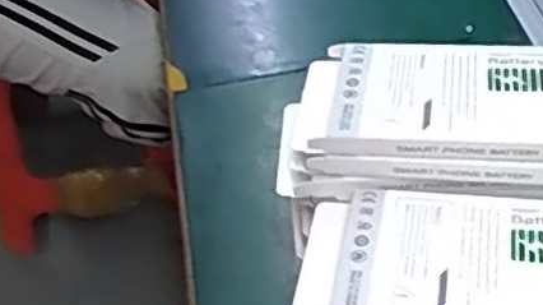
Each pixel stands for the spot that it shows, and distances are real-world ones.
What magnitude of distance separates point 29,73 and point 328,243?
706 mm

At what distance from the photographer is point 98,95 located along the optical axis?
1.003 meters

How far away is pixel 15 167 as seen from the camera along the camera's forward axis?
1.357 m

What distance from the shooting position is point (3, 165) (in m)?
1.366

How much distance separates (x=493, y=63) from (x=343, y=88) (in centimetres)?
8.2

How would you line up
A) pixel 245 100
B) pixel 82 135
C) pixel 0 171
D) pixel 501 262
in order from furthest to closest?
pixel 82 135 > pixel 0 171 > pixel 245 100 > pixel 501 262

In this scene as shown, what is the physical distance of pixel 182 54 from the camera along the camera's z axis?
0.678 meters

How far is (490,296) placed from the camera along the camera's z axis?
364 mm

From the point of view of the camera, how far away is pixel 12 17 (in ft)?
3.231

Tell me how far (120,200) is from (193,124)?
795 mm

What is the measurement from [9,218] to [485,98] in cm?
117.0

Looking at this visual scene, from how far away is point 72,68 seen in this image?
993mm

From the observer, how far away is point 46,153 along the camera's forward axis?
1.586 metres

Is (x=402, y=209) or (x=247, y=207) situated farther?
(x=247, y=207)

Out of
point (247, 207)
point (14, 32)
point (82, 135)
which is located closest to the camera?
point (247, 207)

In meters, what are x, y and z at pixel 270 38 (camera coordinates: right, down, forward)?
(0.000, -0.096, 0.697)

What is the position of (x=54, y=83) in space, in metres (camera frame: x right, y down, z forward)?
(-0.259, -0.083, 1.019)

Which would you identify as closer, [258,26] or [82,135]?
[258,26]

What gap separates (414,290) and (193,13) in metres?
0.404

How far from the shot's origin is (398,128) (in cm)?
40.2

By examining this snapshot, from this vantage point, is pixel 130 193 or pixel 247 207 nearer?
pixel 247 207

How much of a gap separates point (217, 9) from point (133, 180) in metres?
0.704

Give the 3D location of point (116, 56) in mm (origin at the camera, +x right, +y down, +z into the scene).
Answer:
(-179, -112, 982)
